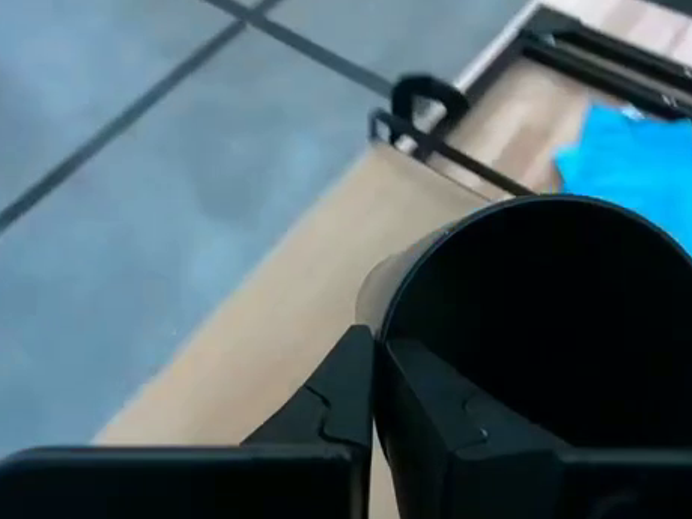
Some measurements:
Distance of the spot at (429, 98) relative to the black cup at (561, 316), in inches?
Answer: 20.8 in
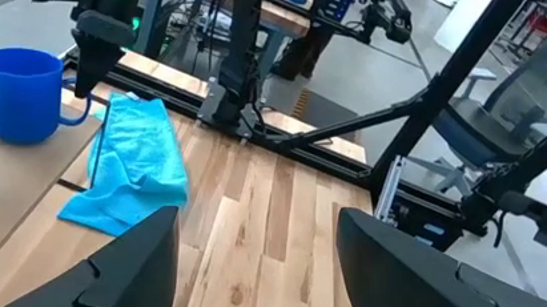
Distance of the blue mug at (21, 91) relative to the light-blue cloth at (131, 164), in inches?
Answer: 12.6 in
